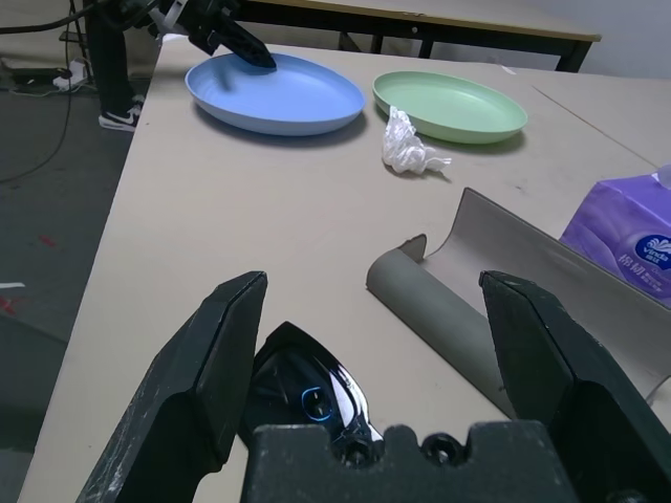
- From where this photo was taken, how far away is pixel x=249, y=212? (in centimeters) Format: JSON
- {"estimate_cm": 30.4}
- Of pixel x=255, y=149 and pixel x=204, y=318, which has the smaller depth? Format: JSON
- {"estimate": "pixel x=204, y=318"}
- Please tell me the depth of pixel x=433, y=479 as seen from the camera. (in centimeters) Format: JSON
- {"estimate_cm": 5.3}
